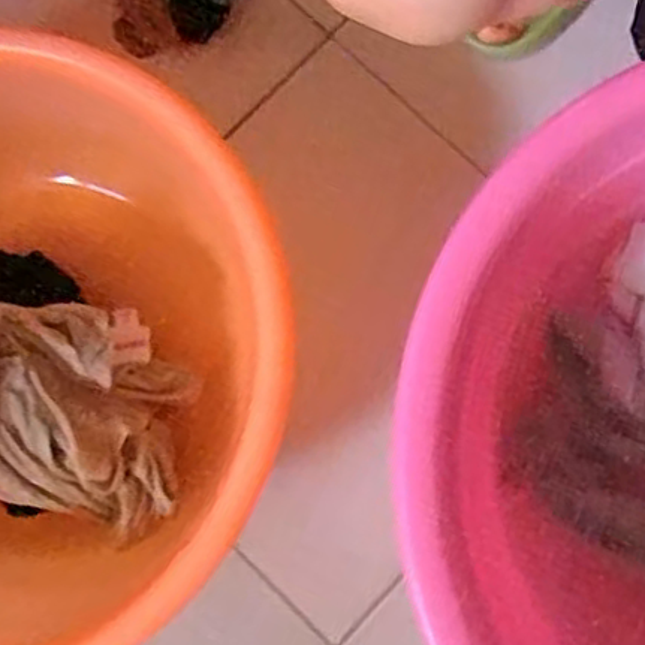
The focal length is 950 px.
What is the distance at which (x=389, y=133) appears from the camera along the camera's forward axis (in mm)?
689

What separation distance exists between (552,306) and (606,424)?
0.08 m

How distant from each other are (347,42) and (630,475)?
362 mm

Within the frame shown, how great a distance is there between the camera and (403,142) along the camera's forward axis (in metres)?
0.69

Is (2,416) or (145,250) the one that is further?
(145,250)

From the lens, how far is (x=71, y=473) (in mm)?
585

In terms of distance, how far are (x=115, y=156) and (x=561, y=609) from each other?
1.424 feet

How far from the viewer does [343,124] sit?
0.69 meters

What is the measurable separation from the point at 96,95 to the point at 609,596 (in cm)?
49.2

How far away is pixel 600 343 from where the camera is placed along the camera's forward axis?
59.8cm

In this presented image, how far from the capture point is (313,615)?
641mm

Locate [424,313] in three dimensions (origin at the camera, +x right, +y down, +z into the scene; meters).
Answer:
(0.053, -0.005, 0.487)

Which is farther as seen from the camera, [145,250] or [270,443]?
[145,250]

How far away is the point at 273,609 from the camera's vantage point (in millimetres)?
645

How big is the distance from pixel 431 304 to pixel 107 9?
1.578 feet

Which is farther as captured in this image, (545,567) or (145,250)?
(145,250)

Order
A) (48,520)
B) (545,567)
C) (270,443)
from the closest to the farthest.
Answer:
(270,443) → (545,567) → (48,520)

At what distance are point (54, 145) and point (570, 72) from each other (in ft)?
1.24

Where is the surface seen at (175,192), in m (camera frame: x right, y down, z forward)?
(-0.104, -0.096, 0.694)

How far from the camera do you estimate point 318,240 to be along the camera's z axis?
2.266 feet

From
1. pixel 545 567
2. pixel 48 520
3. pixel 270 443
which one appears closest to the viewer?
pixel 270 443

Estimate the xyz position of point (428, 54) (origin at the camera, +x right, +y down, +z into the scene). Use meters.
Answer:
(0.078, -0.198, 0.679)

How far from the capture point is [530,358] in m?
0.59
